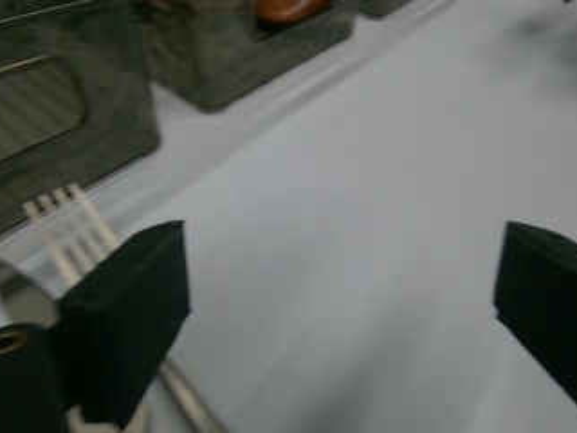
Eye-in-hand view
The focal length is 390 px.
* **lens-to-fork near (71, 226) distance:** 175 mm
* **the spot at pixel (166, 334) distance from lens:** 81 mm
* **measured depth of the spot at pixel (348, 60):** 280 mm
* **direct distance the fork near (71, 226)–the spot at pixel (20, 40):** 75 mm
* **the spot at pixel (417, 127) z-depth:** 234 mm
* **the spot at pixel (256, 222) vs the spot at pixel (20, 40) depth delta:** 48 mm
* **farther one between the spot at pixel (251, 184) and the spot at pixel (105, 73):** The spot at pixel (251, 184)
